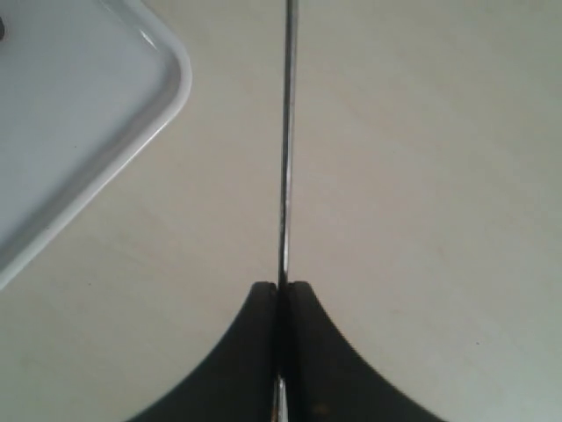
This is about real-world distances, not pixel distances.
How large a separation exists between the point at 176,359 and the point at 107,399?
4.4 cm

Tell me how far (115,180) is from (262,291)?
0.562ft

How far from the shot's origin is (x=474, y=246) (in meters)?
0.257

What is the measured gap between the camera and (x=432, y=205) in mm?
257

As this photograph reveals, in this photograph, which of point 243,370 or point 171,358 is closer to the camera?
point 243,370

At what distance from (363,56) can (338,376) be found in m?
0.221

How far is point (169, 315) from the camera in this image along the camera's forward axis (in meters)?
0.249

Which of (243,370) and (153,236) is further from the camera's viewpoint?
(153,236)

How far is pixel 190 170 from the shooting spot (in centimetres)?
25.3

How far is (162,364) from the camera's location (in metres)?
0.248

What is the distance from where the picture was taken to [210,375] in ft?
0.240

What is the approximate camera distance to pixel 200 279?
0.251 meters

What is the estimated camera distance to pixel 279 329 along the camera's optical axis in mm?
104

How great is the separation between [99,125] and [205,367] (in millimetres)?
208

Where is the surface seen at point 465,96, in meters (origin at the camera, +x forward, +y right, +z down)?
(0.260, 0.111, -0.058)

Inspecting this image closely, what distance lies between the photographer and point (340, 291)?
0.832 feet

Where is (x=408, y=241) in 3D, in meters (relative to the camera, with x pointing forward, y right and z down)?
(0.256, 0.076, 0.028)

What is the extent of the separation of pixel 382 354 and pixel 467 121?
14.6 centimetres

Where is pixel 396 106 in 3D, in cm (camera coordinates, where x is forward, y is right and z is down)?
(25.9, 7.0, -5.2)

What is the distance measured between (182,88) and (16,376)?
0.613 ft
